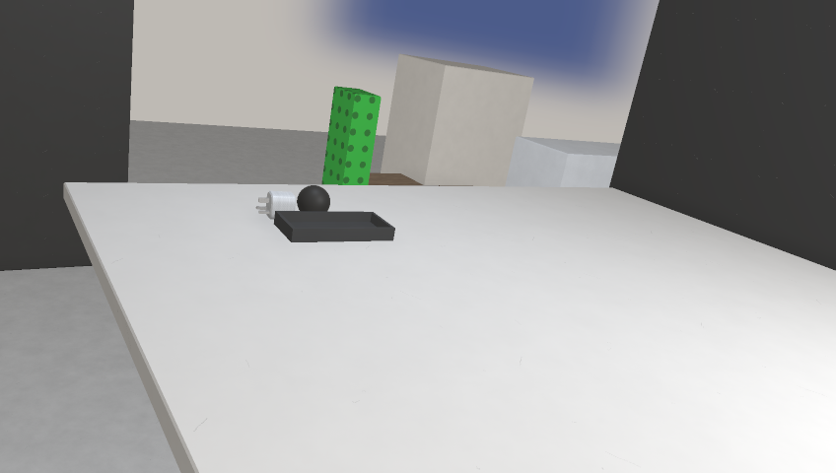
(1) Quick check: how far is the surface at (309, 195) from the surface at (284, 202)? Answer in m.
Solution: 0.04 meters
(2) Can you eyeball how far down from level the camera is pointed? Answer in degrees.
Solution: 18°
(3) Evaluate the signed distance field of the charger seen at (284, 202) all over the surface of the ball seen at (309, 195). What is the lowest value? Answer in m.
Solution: 0.01 meters
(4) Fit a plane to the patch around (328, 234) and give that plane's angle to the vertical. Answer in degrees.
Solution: 3°
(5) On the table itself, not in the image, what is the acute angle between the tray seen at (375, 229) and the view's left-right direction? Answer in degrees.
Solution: 30°
